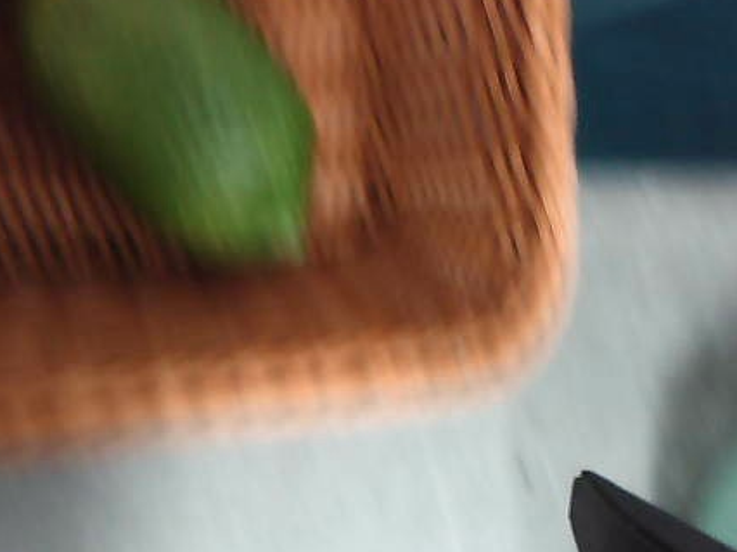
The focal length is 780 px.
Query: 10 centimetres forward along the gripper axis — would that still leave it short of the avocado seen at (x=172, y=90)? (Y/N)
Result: N
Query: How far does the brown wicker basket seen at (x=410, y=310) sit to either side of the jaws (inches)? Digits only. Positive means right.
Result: 1.3
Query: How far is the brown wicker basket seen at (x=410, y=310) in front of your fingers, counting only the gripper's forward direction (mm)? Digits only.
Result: 90
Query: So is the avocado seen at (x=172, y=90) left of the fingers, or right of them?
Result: left
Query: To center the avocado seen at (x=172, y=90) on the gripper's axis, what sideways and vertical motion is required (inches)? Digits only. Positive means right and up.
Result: [-1.0, 2.2]
